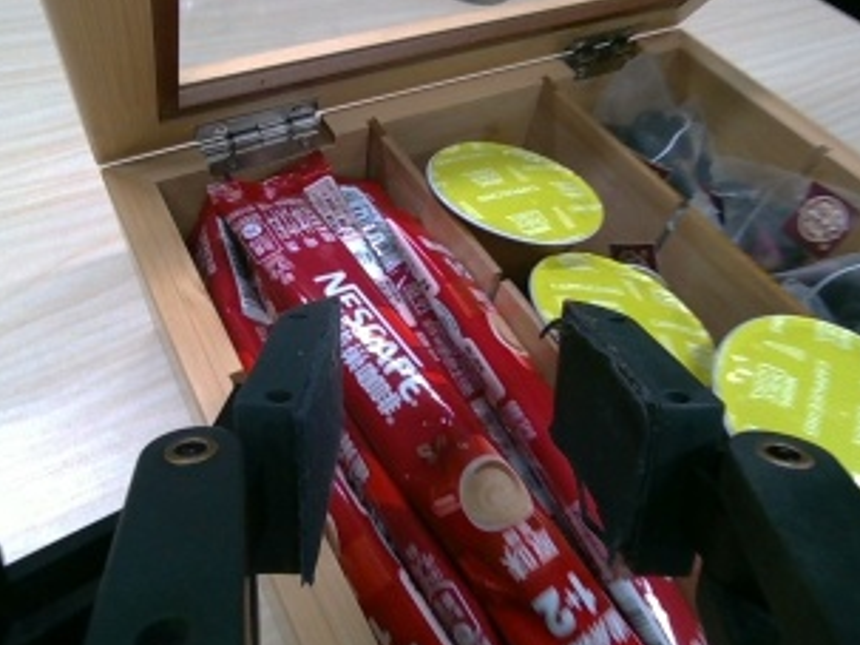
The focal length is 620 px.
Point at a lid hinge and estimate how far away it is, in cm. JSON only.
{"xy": [268, 134], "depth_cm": 17.9}
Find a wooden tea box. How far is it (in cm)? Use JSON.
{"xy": [231, 75], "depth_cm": 15.8}
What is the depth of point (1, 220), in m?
0.25
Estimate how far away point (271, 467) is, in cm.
7.2
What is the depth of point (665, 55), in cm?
24.0
